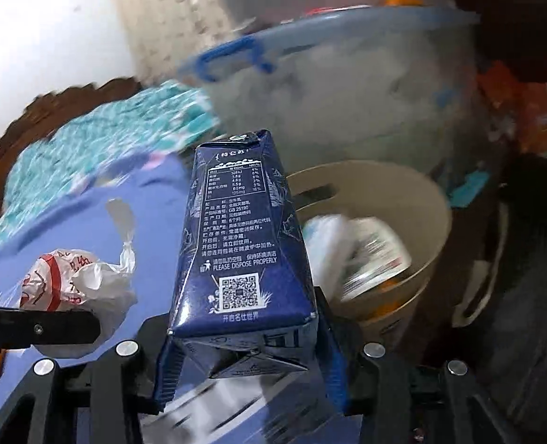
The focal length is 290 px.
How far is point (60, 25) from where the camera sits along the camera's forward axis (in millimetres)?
1501

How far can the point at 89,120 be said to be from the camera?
174.4cm

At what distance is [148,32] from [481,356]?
95.36 inches

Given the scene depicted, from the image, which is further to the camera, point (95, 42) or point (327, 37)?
point (95, 42)

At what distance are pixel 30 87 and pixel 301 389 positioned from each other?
266.4 centimetres

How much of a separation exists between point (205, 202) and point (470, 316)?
0.444 m

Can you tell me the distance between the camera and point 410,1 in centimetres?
25.4

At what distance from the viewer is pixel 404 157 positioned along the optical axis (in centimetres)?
33.4

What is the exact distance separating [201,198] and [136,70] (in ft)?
8.698

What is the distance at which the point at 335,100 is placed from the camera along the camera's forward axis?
32.0cm

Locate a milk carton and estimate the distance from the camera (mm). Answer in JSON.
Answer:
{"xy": [241, 249], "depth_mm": 95}

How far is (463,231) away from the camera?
0.465 metres

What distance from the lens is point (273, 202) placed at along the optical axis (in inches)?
4.38

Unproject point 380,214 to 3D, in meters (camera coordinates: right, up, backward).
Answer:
(0.133, 0.009, -0.343)

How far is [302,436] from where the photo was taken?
0.352 ft

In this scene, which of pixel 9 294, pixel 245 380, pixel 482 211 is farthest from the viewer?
pixel 482 211

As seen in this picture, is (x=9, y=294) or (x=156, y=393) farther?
(x=9, y=294)

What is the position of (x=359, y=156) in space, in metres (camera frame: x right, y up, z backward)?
(0.111, 0.084, -0.354)
